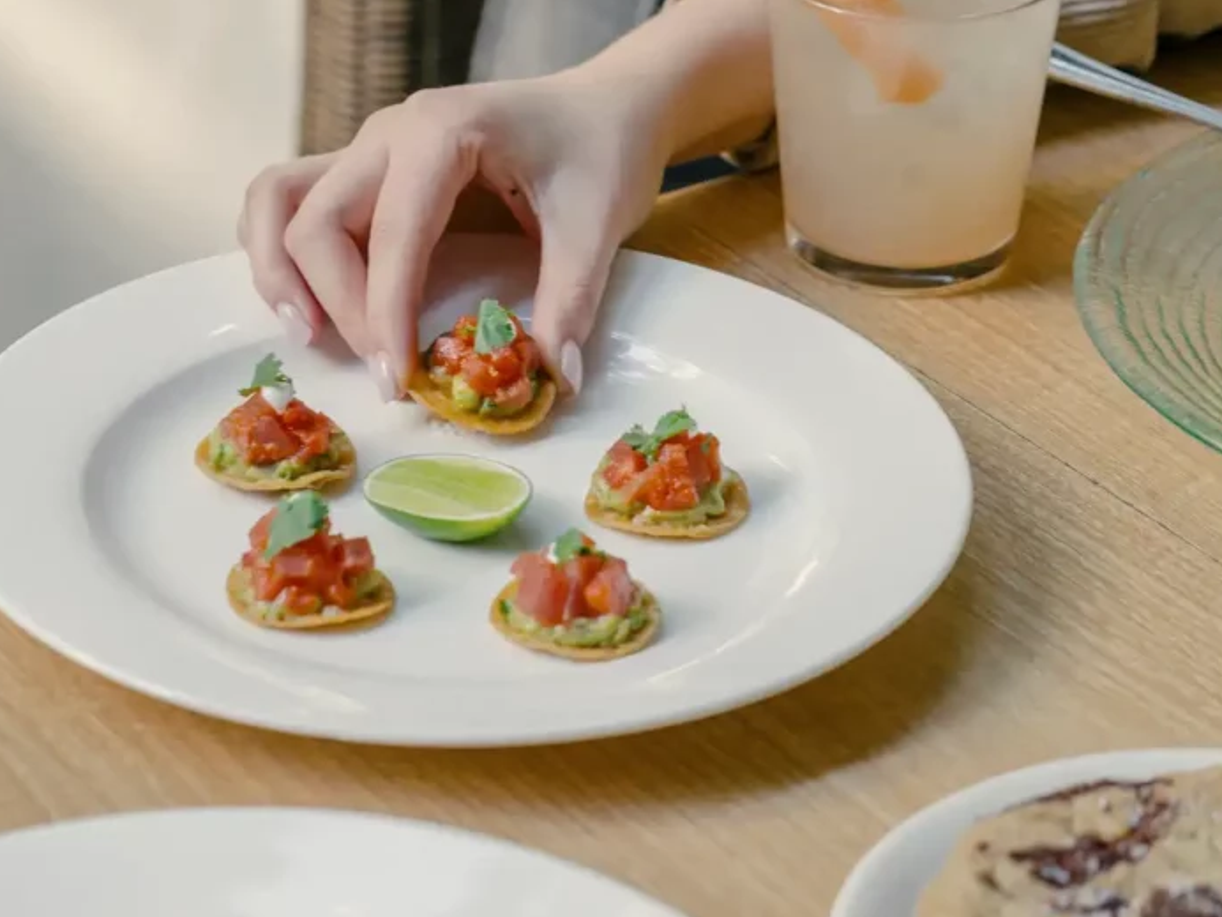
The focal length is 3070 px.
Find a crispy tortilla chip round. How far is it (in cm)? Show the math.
Location: (565, 649)
Edges: (488, 621), (654, 636)
Apparent size = √((654 − 488)² + (636 − 621)²) = 167 px
Real size ≈ 4.1 cm
Depth = focal length × real size ÷ apparent size = 3070 × 4.1 ÷ 167 = 75.4 cm
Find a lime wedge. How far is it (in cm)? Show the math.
Location: (449, 497)
Edges: (362, 492), (530, 500)
Apparent size = √((530 − 362)² + (500 − 492)²) = 168 px
Real size ≈ 4.4 cm
Depth = focal length × real size ÷ apparent size = 3070 × 4.4 ÷ 168 = 80.4 cm
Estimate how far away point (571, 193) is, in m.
0.90
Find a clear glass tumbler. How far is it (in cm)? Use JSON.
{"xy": [915, 101], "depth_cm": 91.1}
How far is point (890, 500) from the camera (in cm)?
80.1
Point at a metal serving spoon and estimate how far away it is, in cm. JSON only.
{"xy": [1199, 113], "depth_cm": 96.7}
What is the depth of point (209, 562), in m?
0.78
